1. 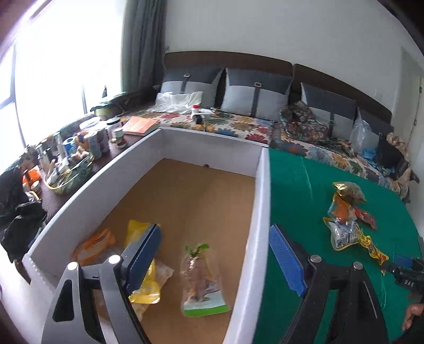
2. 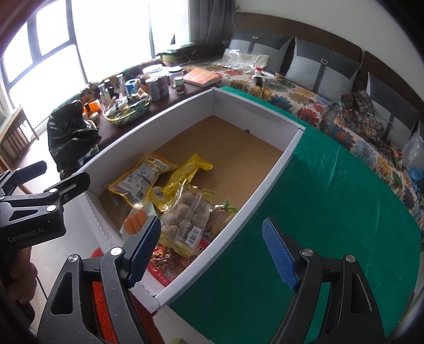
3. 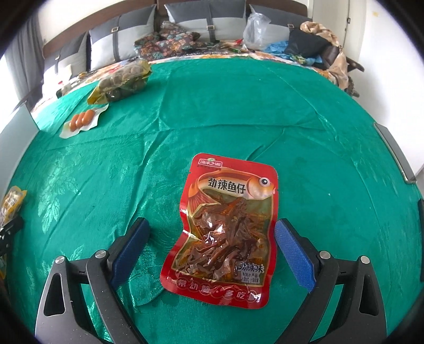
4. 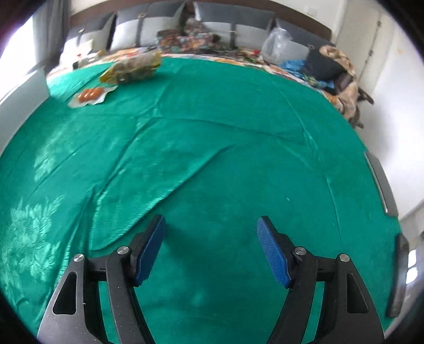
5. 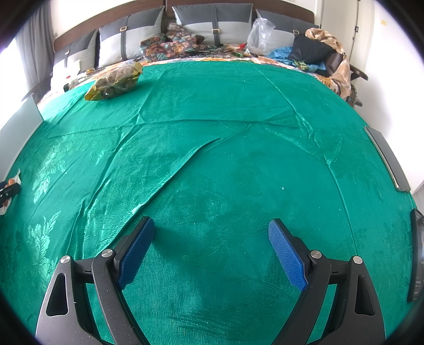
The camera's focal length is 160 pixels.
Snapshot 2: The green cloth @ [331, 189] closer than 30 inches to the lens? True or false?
True
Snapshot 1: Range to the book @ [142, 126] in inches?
About 33.9 inches from the camera.
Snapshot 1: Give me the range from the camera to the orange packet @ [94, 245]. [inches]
That's 9.0 inches.
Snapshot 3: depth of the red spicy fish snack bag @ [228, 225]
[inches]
Looks like 3.9 inches.
